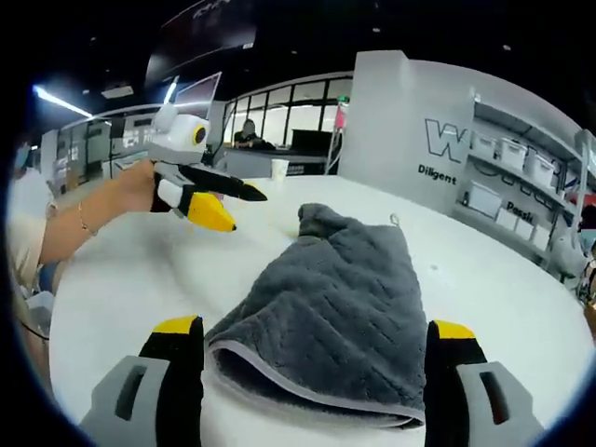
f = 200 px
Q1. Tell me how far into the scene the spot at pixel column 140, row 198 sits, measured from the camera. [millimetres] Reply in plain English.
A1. The spot at pixel column 140, row 198 has a depth from the camera of 189 mm.

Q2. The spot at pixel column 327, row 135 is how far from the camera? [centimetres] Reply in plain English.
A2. Looking through the camera, the spot at pixel column 327, row 135 is about 309.5 cm away.

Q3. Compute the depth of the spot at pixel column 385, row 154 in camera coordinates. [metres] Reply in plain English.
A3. In this image, the depth of the spot at pixel column 385, row 154 is roughly 2.351 m.

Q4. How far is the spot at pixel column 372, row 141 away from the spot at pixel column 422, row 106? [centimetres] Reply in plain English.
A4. The Euclidean distance from the spot at pixel column 372, row 141 to the spot at pixel column 422, row 106 measures 88.7 cm.

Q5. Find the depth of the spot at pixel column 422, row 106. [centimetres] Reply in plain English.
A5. In this image, the depth of the spot at pixel column 422, row 106 is roughly 182.6 cm.

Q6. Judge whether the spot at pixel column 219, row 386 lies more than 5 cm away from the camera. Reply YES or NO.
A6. YES

